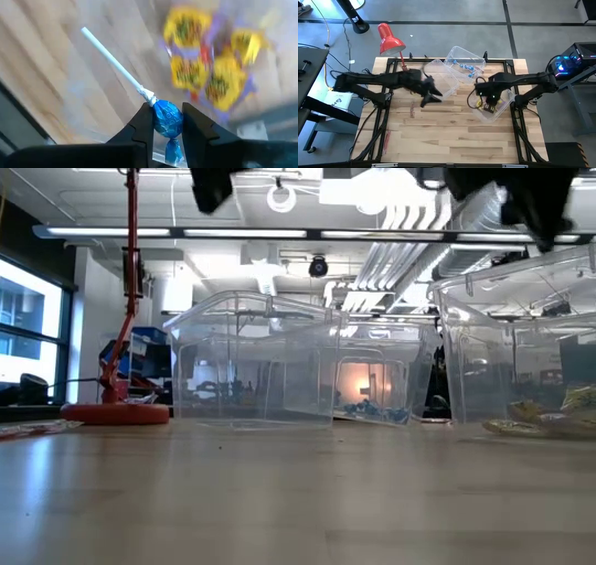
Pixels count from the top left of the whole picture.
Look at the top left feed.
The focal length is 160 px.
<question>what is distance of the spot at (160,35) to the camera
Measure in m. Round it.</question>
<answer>~0.27 meters</answer>
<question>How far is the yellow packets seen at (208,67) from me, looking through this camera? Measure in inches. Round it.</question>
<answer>~11 inches</answer>
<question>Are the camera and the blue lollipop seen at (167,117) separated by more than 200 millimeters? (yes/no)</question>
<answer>No</answer>
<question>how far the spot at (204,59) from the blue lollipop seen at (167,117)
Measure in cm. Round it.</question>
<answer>~21 centimeters</answer>
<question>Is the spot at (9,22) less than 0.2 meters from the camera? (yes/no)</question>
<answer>No</answer>
